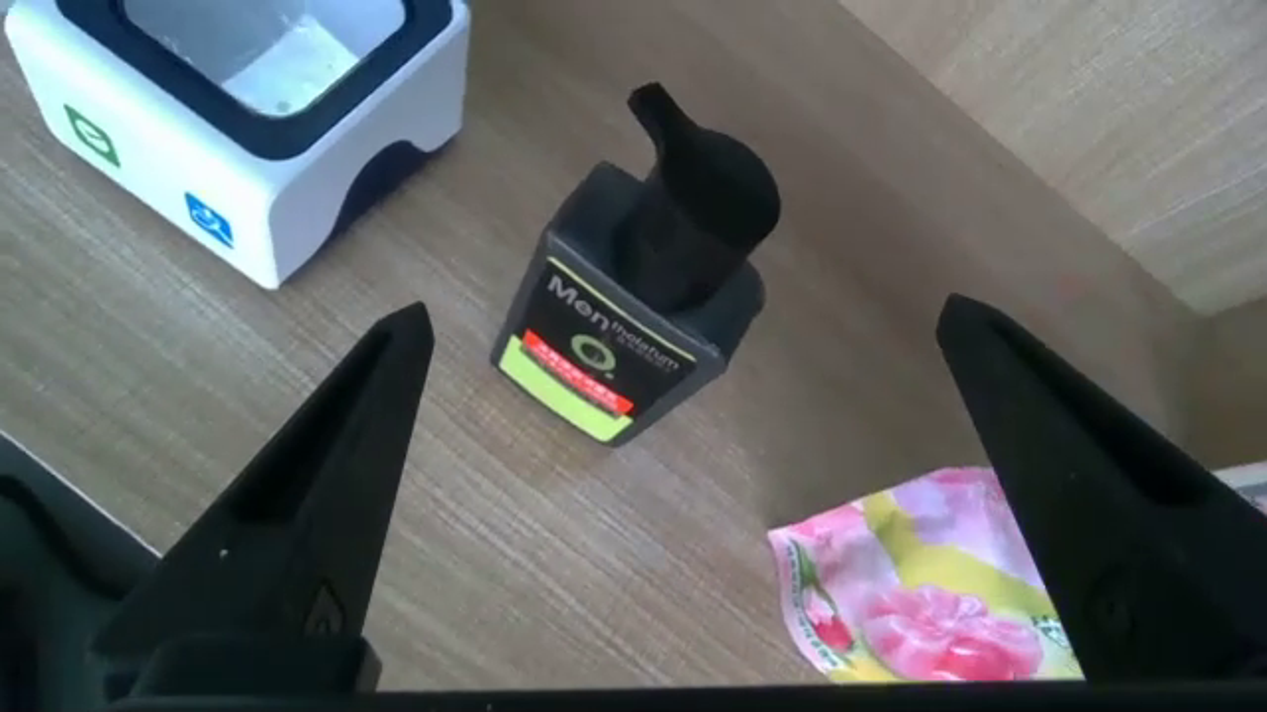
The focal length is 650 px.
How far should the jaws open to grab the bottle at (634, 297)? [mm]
61 millimetres
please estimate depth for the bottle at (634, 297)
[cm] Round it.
17 centimetres
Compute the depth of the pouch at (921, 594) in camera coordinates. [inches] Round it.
7 inches
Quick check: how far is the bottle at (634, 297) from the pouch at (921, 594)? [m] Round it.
0.12 metres
